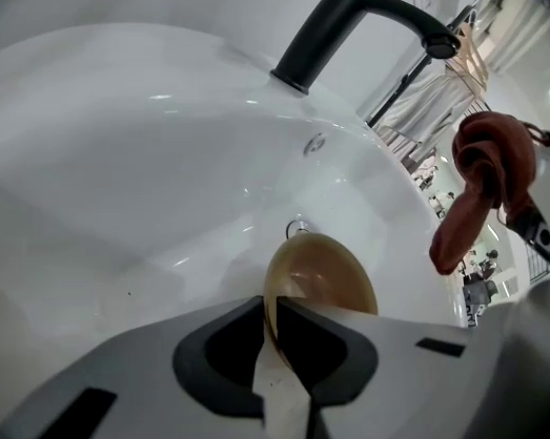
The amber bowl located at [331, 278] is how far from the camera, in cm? 14.5 centimeters
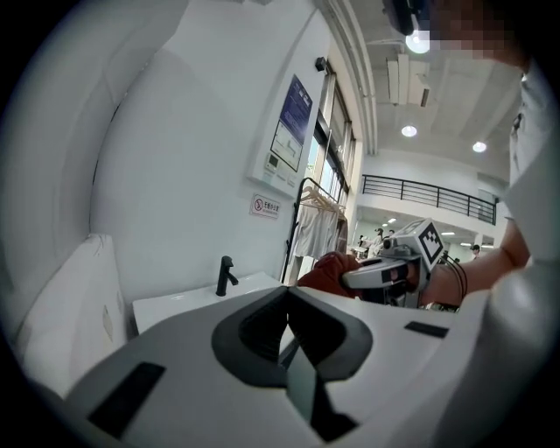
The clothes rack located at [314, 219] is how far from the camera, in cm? 132.4 centimeters
